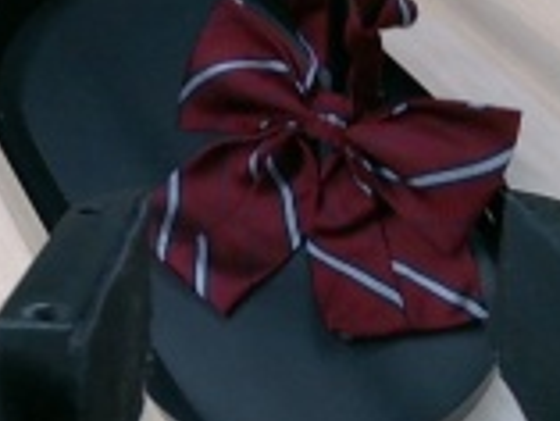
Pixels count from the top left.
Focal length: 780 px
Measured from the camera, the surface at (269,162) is 0.307 meters away.
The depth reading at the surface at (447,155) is 0.278 meters.
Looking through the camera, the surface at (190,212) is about 0.316 meters away.
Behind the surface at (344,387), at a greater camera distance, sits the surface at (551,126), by 0.055 meters.
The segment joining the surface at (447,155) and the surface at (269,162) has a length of 0.070 meters.
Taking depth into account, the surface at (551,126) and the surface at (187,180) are 0.157 meters apart.
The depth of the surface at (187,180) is 0.321 meters.
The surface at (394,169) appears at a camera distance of 0.284 meters.
